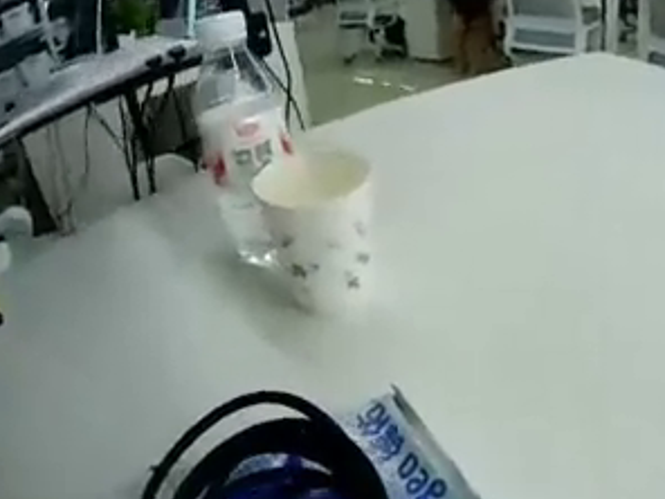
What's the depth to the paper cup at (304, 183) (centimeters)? Looks like 28 cm.
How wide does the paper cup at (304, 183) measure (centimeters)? Around 5 cm across.
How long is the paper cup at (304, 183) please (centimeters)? That's around 10 cm.
